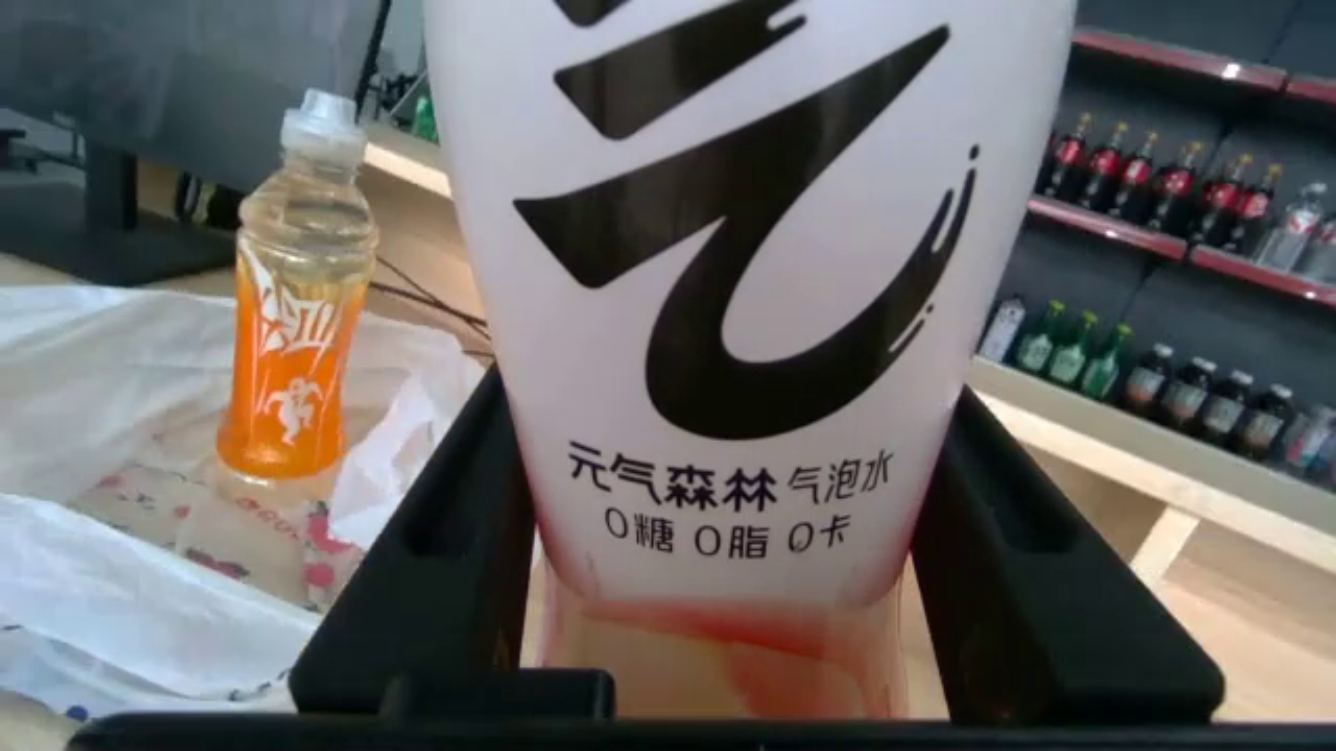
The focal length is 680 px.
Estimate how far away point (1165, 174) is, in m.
1.594
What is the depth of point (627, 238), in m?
0.061
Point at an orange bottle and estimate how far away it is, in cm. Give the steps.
Position in the image: (307, 236)
Endpoints: (283, 479), (322, 93)
Apparent size = sqrt((322 - 283)^2 + (479 - 93)^2) = 388 px
Physical size ≈ 21.5 cm
Depth = focal length * physical size / apparent size = 680 * 21.5 / 388 = 37.7 cm
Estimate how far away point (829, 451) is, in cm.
7.3
